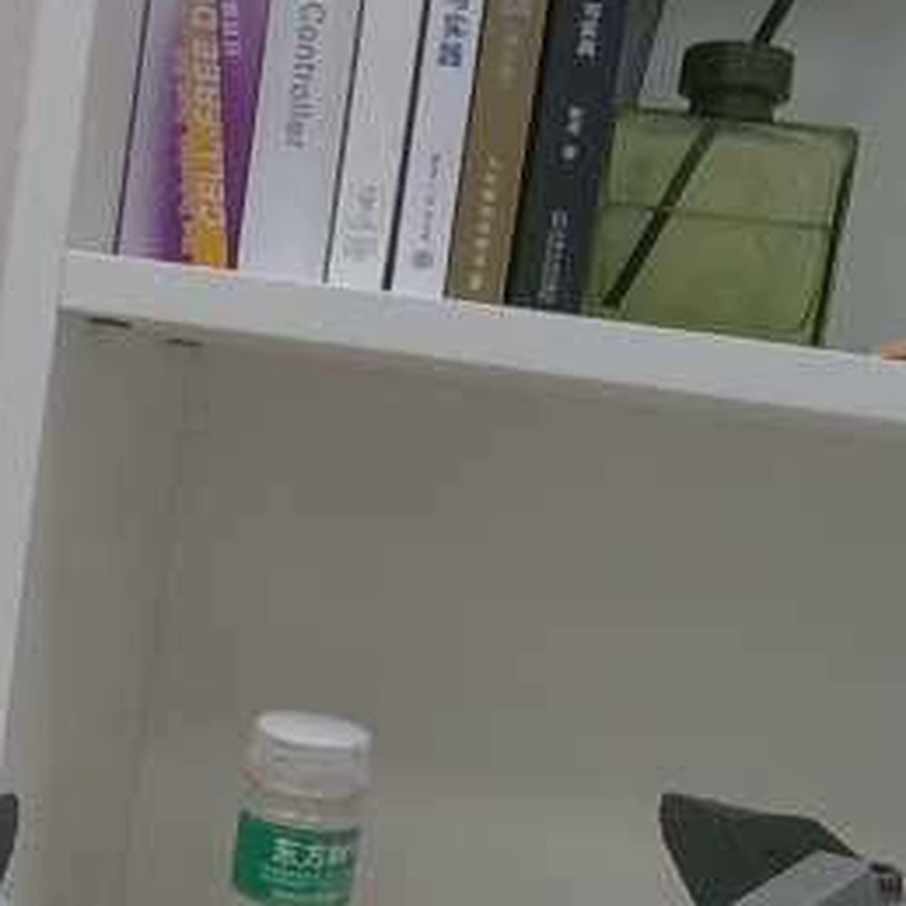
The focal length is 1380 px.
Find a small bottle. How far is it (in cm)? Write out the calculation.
Pixel: (292, 872)
Opposite edges: (238, 819), (356, 854)
Size in the image = sqrt((356 - 238)^2 + (854 - 819)^2) = 123 px
Actual size ≈ 4.0 cm
Depth = focal length * actual size / size in the image = 1380 * 4.0 / 123 = 44.9 cm
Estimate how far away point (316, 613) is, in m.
0.66
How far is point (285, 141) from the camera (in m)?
0.47
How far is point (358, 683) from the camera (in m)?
0.66
